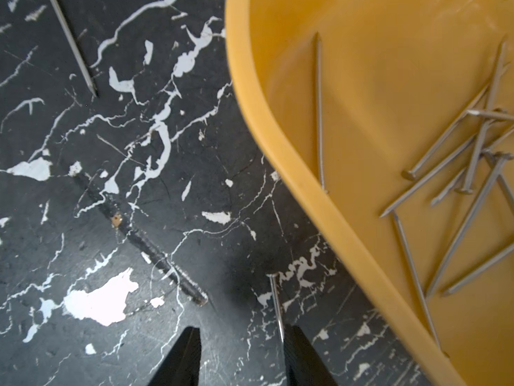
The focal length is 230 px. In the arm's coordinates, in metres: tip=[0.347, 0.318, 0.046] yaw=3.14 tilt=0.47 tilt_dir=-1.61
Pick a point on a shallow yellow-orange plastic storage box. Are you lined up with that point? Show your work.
Shallow yellow-orange plastic storage box: pixel (409, 47)
Where the gripper would land: (242, 305)
Gap right in the image: about 0.083 m
Gap up in the image: about 0.124 m
Image right, in the arm's axes = (cos(yaw), sin(yaw)) = (cos(3.14), sin(3.14)) = (-1.000, 0.002)
Image up, in the arm's axes = (-sin(yaw), cos(yaw)) = (-0.002, -1.000)
Move = gap right * image right + gap up * image up = 0.083 * (-1.000, 0.002) + 0.124 * (-0.002, -1.000) = (-0.083, -0.124) m
Target = tip + move = (0.347, 0.318) + (-0.083, -0.124) = (0.264, 0.194) m
Length of the move = sqrt((-0.083)^2 + (-0.124)^2) = 0.149 m
Lined up (within 0.02 m)? 0.149 >= 0.02, so no
